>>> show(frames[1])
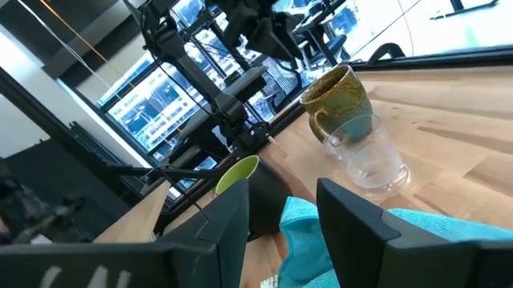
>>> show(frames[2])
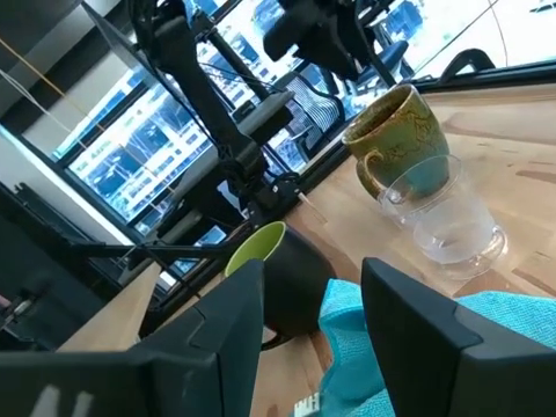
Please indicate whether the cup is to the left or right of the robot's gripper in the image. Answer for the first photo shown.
Right
